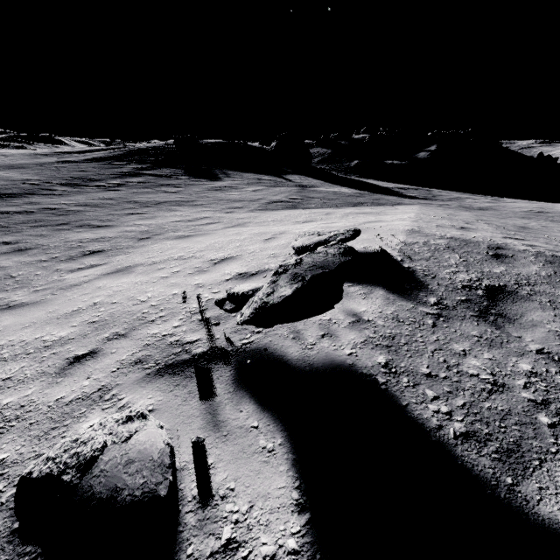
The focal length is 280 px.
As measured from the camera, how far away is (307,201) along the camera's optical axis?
44.2ft

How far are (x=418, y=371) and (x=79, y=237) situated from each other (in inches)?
381

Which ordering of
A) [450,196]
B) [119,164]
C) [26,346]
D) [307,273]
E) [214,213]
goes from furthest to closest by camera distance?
[119,164] > [450,196] > [214,213] > [26,346] > [307,273]

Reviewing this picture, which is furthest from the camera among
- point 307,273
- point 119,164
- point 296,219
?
point 119,164

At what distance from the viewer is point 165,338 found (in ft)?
10.2

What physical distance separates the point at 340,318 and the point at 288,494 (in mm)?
1740

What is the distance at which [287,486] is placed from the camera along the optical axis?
1.58m

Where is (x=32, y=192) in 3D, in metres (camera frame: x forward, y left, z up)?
(13.80, 12.18, 4.29)

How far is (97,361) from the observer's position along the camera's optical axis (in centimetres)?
288

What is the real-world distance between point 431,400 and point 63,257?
816 centimetres

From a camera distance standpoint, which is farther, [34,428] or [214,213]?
[214,213]

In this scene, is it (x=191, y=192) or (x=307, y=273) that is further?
(x=191, y=192)

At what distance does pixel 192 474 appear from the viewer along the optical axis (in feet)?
5.62

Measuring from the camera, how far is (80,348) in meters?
3.15

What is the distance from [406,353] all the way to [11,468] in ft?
10.1

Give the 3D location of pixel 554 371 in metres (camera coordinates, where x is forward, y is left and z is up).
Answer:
(2.37, -2.32, -0.77)

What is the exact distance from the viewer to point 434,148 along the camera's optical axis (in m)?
68.8

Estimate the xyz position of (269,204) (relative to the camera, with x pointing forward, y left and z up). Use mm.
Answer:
(12680, 495, 3427)

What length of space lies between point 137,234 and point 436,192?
74.1 feet

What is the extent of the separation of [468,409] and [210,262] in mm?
4351

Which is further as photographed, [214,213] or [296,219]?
[214,213]

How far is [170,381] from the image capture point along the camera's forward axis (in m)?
2.48

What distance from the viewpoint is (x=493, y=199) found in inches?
778
